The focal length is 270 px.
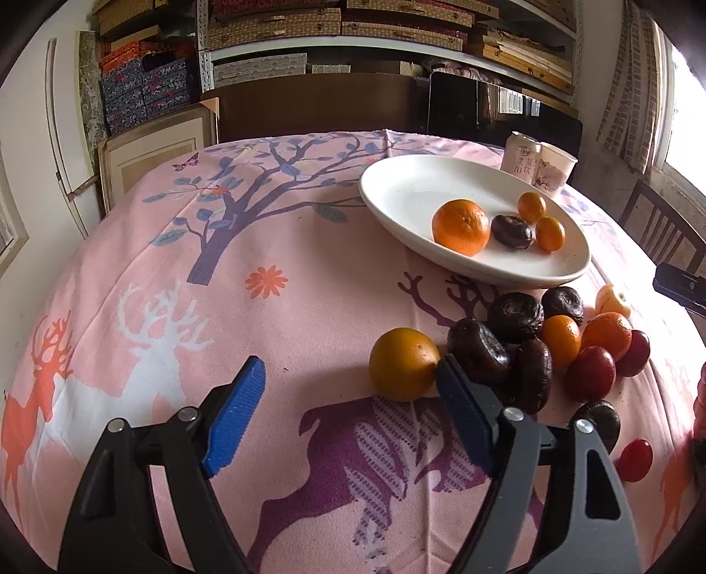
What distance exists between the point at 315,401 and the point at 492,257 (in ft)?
0.620

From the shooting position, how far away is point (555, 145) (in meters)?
0.955

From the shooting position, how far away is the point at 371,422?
0.421 ft

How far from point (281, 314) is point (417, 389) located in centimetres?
10.0

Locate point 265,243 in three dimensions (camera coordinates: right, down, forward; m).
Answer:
(-0.073, -0.041, 0.228)

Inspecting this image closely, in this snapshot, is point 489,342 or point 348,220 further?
point 348,220

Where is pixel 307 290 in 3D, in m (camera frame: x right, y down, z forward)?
(-0.030, 0.000, 0.191)

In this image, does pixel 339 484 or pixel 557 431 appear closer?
pixel 557 431

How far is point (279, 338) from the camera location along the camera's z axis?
162 mm

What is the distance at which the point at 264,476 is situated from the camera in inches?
4.13

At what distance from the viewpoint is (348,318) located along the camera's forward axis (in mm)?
175

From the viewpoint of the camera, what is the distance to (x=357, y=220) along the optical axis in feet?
0.846

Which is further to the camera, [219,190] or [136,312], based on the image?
[219,190]

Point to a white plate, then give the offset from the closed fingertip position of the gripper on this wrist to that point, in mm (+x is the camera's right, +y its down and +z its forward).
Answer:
[397,190], offset (55, -148, 158)

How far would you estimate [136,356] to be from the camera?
13.9 centimetres

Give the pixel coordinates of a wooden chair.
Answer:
(662, 225)

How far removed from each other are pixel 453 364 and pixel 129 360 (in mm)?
196

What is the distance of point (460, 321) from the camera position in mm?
140

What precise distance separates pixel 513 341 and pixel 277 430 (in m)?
0.147
